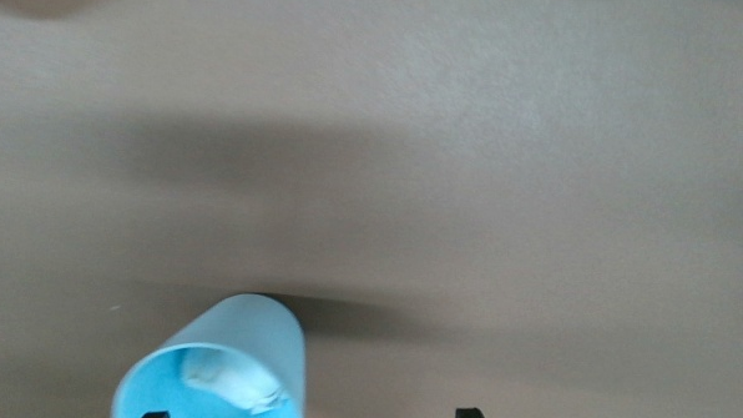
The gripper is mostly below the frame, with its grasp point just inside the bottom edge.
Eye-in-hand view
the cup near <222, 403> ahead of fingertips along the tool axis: 85 mm
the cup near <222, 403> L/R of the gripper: left
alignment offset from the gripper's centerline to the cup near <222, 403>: 54 mm left, then 36 mm down
